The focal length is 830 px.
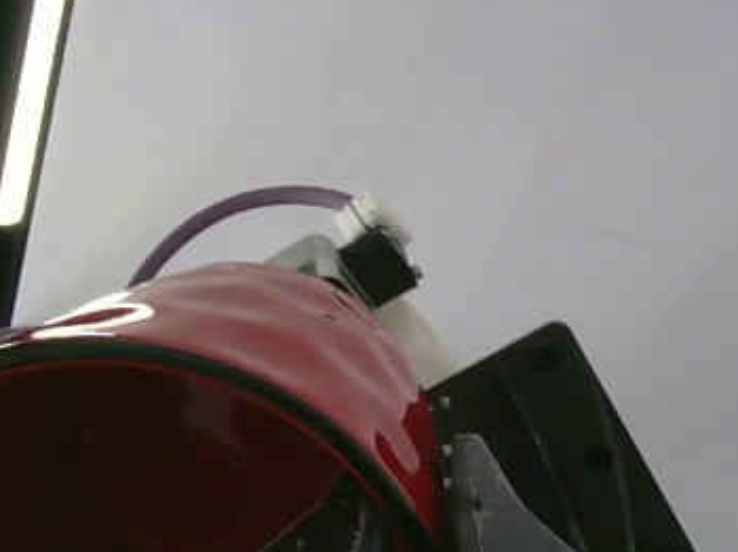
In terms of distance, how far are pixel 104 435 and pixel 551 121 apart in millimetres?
618

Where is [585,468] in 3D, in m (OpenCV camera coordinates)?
(0.058, 0.051, 0.213)

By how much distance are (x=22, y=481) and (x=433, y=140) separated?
25.60 inches

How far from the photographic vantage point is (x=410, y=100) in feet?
2.52

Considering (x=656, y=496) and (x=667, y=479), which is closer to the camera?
(x=656, y=496)

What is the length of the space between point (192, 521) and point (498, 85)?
62.0 cm

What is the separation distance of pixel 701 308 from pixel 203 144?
51.1cm

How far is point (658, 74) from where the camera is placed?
0.68 m

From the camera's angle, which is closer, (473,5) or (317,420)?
(317,420)

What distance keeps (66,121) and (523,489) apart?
0.81 meters

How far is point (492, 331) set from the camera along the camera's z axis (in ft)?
2.63

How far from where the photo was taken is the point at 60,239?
38.12 inches

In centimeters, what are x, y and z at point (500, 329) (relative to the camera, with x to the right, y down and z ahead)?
(12.9, 5.3, 79.6)

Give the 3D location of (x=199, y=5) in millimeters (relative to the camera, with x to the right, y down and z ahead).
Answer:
(-159, -256, 822)

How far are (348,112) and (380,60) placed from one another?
0.06 m

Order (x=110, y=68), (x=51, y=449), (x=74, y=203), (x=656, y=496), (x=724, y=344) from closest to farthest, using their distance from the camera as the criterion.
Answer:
(x=51, y=449), (x=656, y=496), (x=724, y=344), (x=110, y=68), (x=74, y=203)

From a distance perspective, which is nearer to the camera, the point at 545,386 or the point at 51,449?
the point at 51,449

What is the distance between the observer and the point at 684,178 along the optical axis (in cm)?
69.5

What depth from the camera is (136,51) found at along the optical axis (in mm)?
862

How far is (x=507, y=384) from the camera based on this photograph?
23.3cm

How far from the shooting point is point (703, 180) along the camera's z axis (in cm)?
68.9

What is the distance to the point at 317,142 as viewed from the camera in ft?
2.67

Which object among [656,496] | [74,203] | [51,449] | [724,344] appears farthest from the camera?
[74,203]
